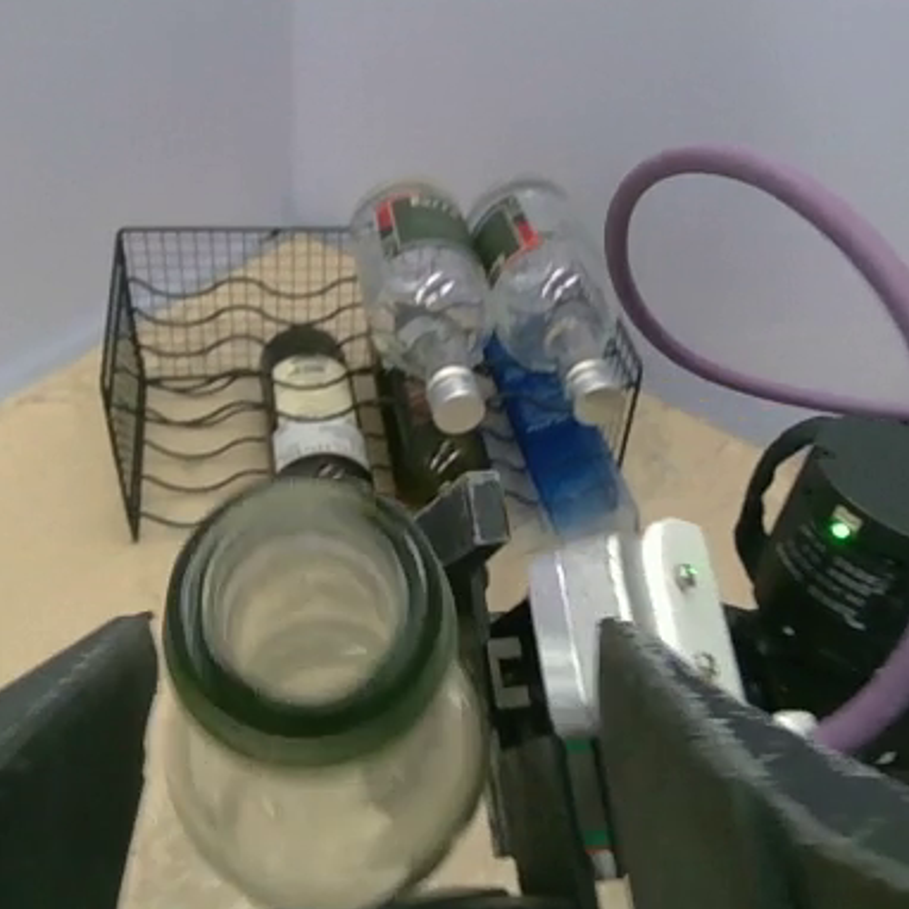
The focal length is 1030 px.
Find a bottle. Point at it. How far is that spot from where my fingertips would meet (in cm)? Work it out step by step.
Where the fingertips would meet: at (374, 636), depth ≈ 14.8 cm
Bottle: at (424, 286), depth ≈ 70.8 cm
Ahead = object depth - fingertip depth = 70.8 - 14.8 = 56.0 cm
Right of the fingertips ≈ 0.4 cm
Down from the fingertips ≈ -14.9 cm
Total distance = sqrt(ahead^2 + right^2 + down^2) = sqrt(56.0^2 + 0.4^2 + (-14.9)^2) = 57.9 cm
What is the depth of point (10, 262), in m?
0.847
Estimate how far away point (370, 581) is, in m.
0.128
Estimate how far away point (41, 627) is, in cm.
69.0
